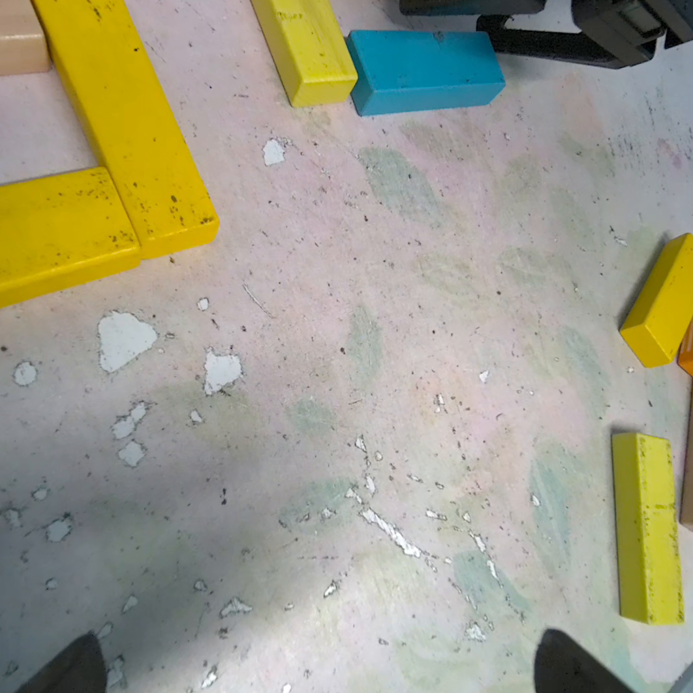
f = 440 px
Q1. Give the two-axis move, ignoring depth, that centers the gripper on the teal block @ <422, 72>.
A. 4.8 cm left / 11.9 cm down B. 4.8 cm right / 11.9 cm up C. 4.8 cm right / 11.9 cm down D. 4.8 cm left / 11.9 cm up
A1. B

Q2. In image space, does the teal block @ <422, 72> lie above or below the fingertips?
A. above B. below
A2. A

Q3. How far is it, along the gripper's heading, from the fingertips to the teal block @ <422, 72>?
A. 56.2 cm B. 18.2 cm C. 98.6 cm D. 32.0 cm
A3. B

